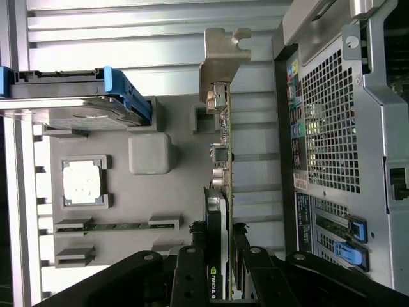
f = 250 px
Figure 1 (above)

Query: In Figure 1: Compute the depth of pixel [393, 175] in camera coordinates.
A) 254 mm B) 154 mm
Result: B
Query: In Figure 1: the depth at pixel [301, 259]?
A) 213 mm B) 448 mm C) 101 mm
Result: C
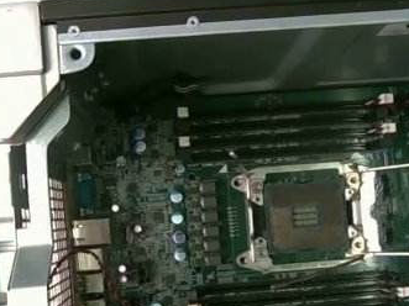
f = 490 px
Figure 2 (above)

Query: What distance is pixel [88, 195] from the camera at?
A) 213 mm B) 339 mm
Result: B
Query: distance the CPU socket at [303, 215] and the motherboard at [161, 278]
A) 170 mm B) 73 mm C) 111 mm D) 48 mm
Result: C
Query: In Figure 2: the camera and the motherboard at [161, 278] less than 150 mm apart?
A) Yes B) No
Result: B
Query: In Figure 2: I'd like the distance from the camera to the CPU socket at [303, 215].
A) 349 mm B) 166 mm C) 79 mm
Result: A
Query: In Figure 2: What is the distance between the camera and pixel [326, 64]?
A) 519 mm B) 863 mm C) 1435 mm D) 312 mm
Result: D
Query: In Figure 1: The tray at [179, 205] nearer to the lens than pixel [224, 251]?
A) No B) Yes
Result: A
